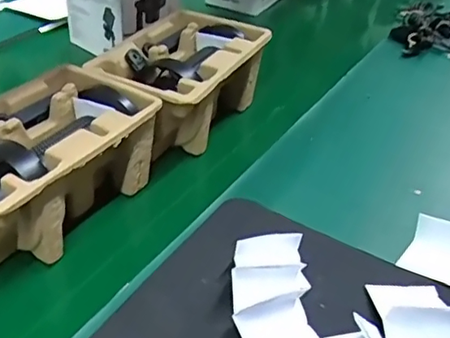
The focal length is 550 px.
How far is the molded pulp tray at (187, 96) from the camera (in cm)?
67.8
